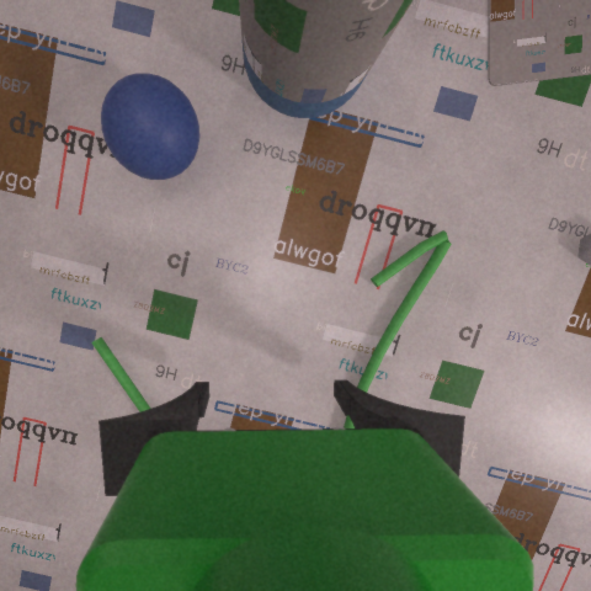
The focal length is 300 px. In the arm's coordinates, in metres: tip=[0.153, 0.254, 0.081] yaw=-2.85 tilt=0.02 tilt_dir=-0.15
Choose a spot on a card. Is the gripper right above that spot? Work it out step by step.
Card: at (564, 38)
Where the gripper would land: (270, 376)
Gap right in the picture ≈ 0.135 m
Gap up in the picture ≈ 0.164 m
Picture right, in the arm's axes = (cos(yaw), sin(yaw)) = (cos(-2.85), sin(-2.85)) = (-0.958, -0.287)
Picture up, in the arm's axes = (-sin(yaw), cos(yaw)) = (0.287, -0.958)
Move = gap right * picture right + gap up * picture up = 0.135 * (-0.958, -0.287) + 0.164 * (0.287, -0.958) = (-0.082, -0.196) m
Target = tip + move = (0.153, 0.254) + (-0.082, -0.196) = (0.071, 0.058) m
Distance to move = sqrt((-0.082)^2 + (-0.196)^2) = 0.212 m
Lined up (within 0.02 m)? 0.212 >= 0.02, so no
